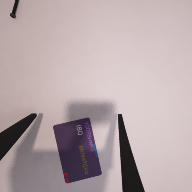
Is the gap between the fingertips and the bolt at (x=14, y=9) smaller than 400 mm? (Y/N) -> Y
